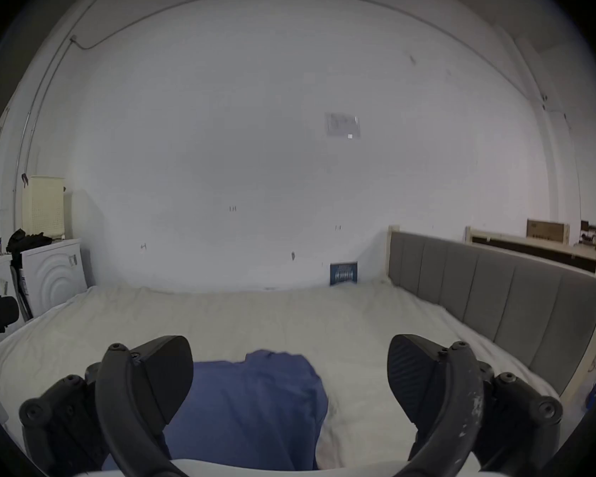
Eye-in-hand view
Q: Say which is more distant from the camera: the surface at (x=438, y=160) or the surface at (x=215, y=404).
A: the surface at (x=438, y=160)
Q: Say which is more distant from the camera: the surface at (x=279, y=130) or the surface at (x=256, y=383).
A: the surface at (x=279, y=130)
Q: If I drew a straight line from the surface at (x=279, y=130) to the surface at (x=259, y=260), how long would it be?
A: around 0.781 meters
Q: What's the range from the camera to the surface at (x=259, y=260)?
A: around 1.157 meters
